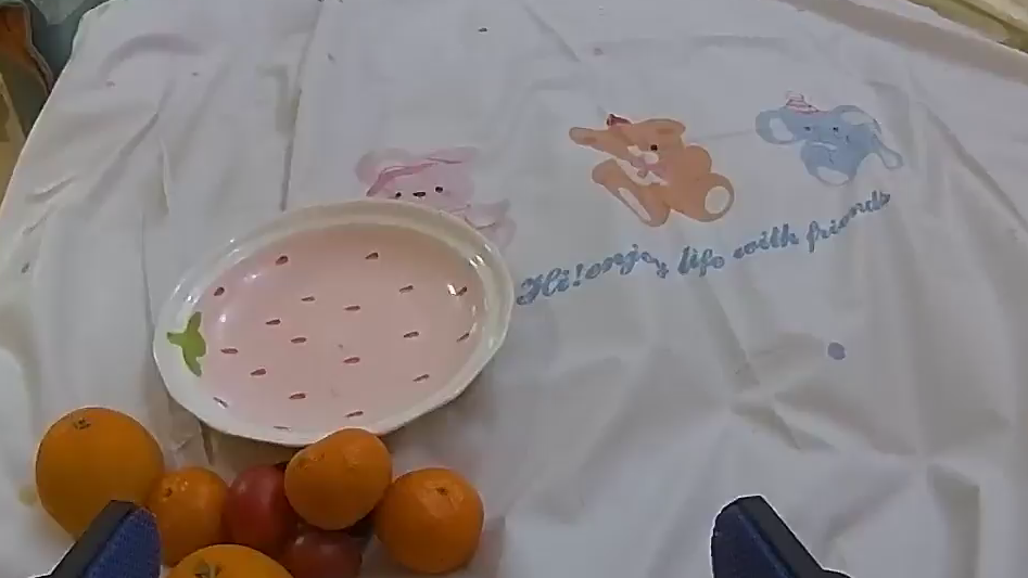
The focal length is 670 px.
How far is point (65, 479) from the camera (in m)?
0.259
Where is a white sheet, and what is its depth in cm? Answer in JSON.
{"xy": [1010, 383], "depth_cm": 25.7}
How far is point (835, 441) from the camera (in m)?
0.272
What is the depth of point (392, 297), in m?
0.399
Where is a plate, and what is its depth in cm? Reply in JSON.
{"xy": [358, 310], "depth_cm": 39.3}
